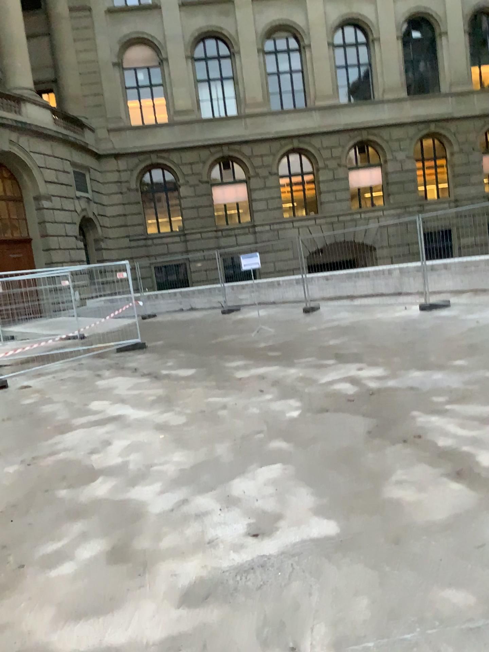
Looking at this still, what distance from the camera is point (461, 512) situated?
286 centimetres

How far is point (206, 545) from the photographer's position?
2859mm

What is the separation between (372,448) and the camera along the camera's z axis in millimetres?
3986

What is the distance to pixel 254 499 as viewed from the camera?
11.1 ft

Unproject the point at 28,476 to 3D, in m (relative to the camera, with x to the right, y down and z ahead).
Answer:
(-1.75, 1.28, 4.38)

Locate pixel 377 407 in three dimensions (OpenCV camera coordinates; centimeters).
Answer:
(122, 81, 495)

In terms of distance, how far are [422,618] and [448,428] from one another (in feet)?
7.54

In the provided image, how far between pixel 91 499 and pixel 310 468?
1529mm

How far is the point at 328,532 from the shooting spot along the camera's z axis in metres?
2.83

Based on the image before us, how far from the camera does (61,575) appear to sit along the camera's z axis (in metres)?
2.75

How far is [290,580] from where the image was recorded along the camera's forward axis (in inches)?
96.2

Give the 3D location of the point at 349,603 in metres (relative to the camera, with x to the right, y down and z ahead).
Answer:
(0.43, 1.17, 2.22)

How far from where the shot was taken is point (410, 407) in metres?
4.78

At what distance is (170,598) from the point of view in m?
2.43

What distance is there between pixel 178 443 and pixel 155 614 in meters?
2.46
